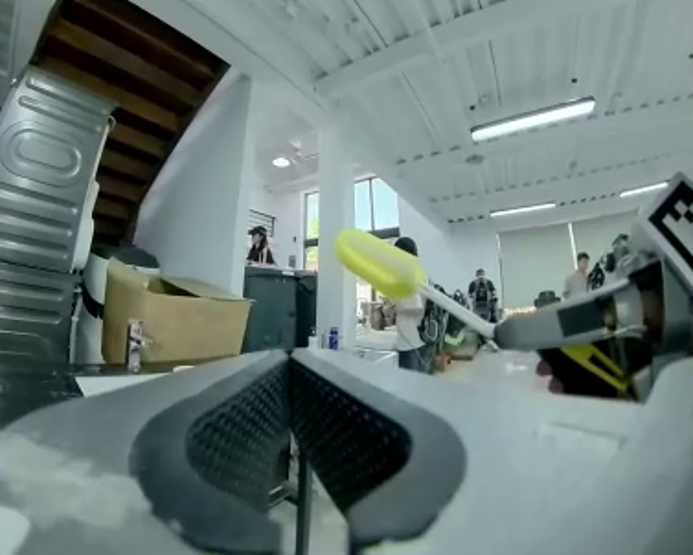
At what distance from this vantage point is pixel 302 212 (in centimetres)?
416.0

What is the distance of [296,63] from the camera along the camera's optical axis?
1.601 meters

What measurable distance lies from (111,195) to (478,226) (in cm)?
588.7

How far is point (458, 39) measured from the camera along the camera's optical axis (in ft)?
4.460

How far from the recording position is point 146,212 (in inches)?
84.33

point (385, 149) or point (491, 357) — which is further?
point (491, 357)

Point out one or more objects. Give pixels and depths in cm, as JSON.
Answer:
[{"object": "brush", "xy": [377, 263], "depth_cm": 26.1}]

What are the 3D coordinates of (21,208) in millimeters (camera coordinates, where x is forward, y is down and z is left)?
(567, -181, 1188)

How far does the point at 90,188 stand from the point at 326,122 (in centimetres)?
187.9

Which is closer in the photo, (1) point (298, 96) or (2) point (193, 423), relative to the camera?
(2) point (193, 423)

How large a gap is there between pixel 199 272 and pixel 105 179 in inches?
51.79

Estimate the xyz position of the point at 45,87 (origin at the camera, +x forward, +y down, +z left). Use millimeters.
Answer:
(522, -726, 1214)

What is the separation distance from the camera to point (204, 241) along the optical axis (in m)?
1.617

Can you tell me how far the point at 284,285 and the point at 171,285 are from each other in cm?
83.7

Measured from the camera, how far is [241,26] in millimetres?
1131

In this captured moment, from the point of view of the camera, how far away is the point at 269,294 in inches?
73.08

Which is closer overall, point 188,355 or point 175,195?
point 188,355

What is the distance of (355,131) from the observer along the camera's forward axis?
8.038 feet
